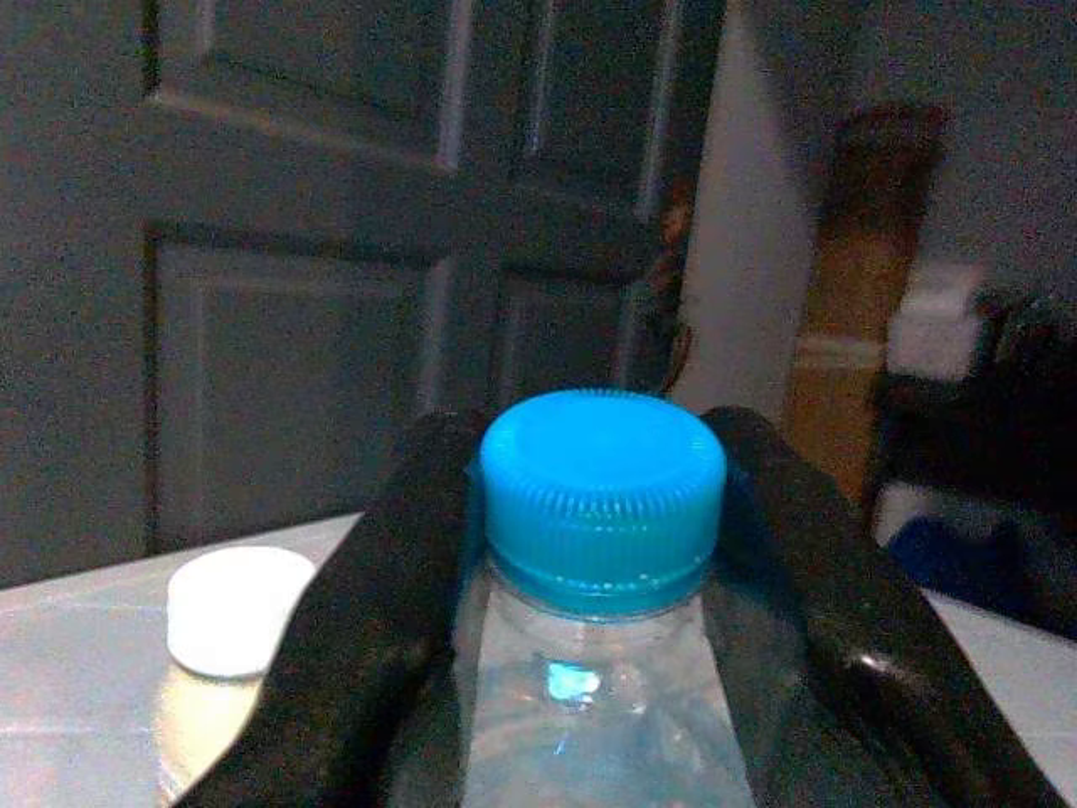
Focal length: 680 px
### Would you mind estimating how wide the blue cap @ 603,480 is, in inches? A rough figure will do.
Something like 1 inch.

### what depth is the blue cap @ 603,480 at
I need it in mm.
Approximately 73 millimetres.

